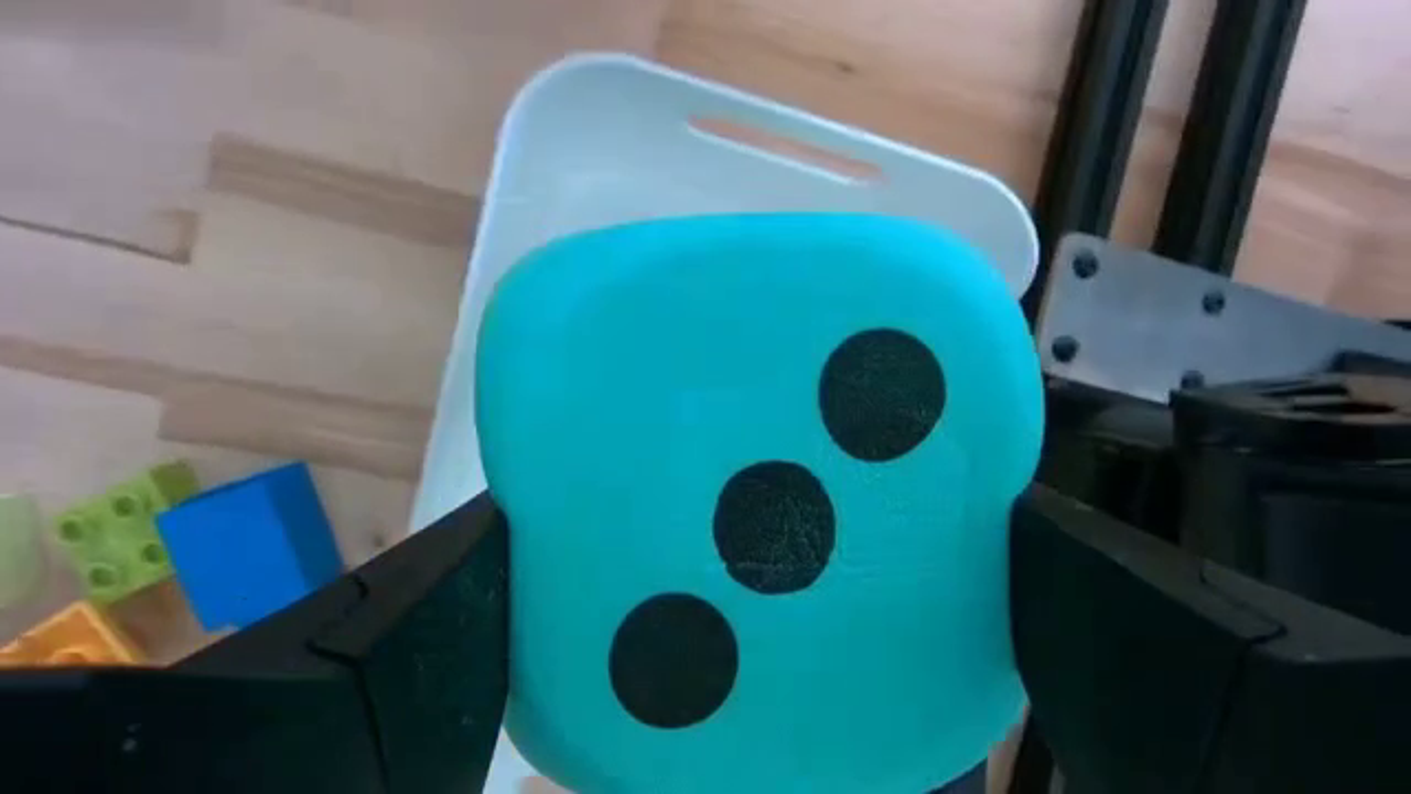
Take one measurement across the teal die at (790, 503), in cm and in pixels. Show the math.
True size ≈ 6.6 cm
Edges: (499, 503), (1010, 503)
Size in pixels = 1010 - 499 = 511 px
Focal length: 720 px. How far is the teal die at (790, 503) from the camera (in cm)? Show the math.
Depth = focal length × true size / size in pixels = 720 × 6.6 / 511 = 9.3 cm
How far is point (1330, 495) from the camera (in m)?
0.128
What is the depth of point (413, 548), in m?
0.080
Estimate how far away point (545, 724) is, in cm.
8.9
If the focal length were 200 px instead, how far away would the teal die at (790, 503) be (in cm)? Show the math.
Depth = focal length × true size / size in pixels = 200 × 6.6 / 511 = 2.6 cm
